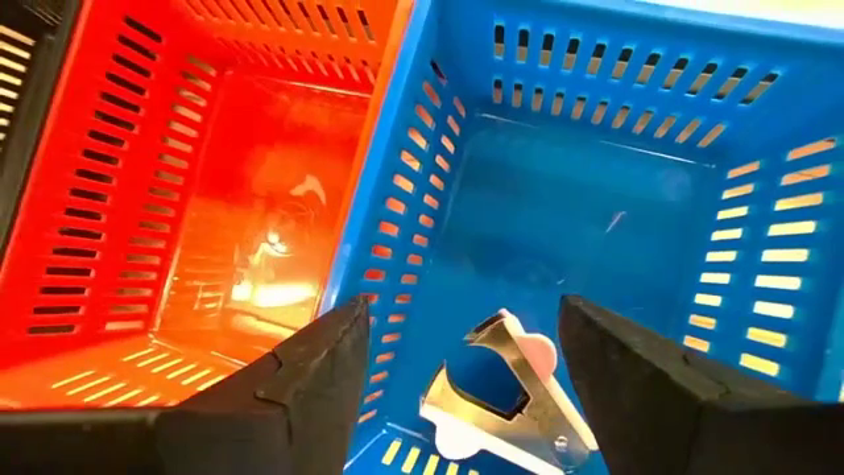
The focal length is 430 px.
Q1. Does the claw lie to the left of the staple remover at [538, 412] here?
1: No 2: Yes
A1. 2

Q2. Is the blue basket at [739, 198] situated to the left of the gripper?
1: Yes 2: No
A2. 2

Q3. The staple remover at [538, 412] doesn't move. Which direction in the frame, up or down, does the blue basket at [739, 198] have to travel to reach it?
1: down 2: up
A3. 1

